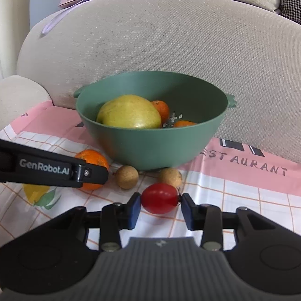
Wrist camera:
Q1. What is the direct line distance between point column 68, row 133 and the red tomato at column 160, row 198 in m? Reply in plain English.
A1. Roughly 0.215 meters in a straight line.

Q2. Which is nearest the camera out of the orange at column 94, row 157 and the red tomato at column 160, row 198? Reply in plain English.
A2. Closer: the red tomato

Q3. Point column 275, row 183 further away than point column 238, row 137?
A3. no

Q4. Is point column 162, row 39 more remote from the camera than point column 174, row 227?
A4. yes

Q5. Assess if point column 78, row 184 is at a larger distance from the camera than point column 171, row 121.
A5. no

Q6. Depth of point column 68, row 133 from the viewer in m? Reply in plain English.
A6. 0.272 meters.

